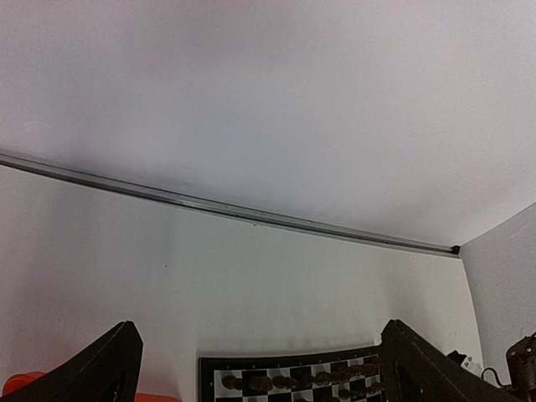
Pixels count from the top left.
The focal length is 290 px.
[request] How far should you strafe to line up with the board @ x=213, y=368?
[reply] left by 5.2 centimeters
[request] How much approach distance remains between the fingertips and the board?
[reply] 10.4 centimeters
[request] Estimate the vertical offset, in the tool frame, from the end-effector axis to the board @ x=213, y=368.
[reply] down by 20.1 centimeters
